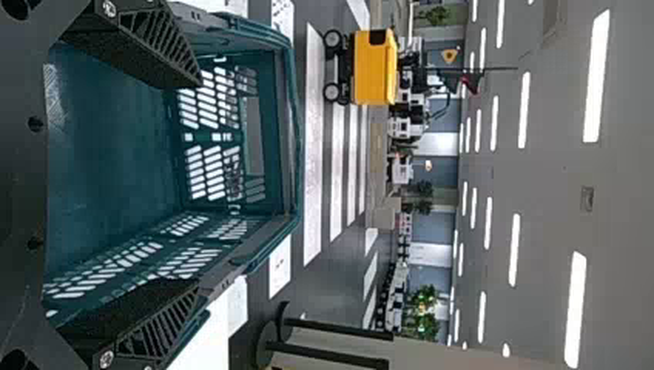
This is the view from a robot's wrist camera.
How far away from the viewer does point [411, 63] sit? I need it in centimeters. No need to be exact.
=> About 824 centimeters.
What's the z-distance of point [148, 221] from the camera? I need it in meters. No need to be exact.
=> 0.36 meters, roughly.
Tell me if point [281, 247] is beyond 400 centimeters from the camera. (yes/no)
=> No
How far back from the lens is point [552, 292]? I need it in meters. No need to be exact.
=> 4.11 meters from the camera.
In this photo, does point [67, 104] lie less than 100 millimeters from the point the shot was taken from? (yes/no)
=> No
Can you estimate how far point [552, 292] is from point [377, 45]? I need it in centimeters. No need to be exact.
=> Around 365 centimeters, point to point.
